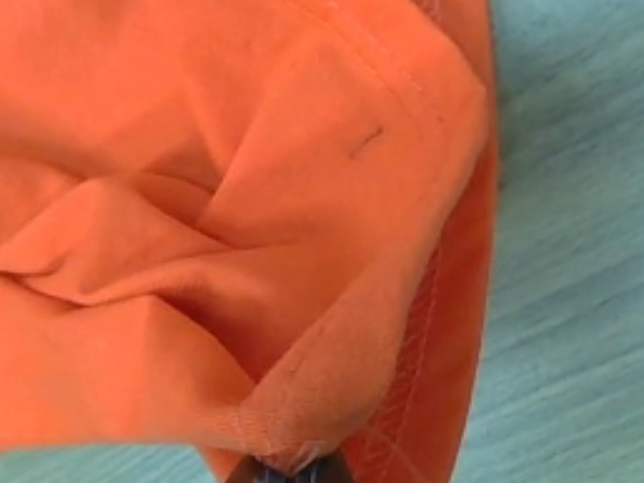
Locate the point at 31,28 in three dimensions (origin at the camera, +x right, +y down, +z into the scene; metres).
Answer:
(-0.069, -0.050, 0.239)

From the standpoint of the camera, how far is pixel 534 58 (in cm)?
22.0

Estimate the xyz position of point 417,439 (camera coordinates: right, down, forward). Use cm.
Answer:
(2.1, 4.5, 22.0)

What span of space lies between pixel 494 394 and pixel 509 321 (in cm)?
1.9

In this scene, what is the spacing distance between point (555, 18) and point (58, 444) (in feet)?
0.544

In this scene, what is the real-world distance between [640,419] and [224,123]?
12.0 cm

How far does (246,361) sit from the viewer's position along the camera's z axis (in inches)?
8.83

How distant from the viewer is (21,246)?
0.247 metres

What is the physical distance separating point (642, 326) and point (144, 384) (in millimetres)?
116

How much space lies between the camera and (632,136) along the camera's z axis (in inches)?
8.59

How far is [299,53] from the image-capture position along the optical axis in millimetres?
221

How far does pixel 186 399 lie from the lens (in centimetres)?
22.0

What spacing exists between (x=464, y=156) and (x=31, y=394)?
13.0 cm

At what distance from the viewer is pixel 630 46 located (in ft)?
0.703

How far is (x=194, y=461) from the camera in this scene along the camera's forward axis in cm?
26.6

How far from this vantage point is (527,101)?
22.2 cm

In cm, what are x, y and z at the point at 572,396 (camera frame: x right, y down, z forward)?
(6.0, 3.7, 23.4)

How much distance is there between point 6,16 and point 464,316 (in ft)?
0.422
